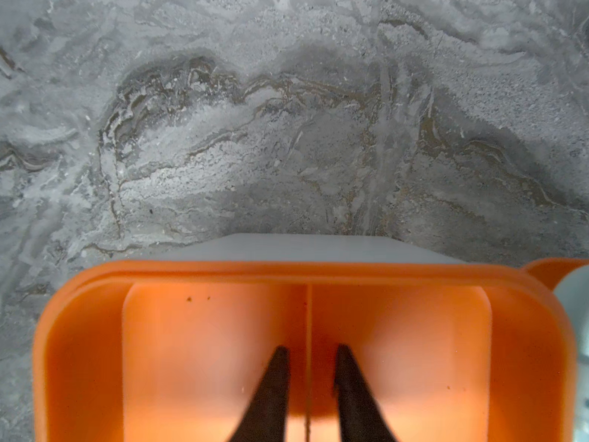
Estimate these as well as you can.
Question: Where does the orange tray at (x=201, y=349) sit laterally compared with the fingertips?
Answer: Should be 0.047m left.

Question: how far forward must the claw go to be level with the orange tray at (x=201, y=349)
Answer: Around 0.006m forward.

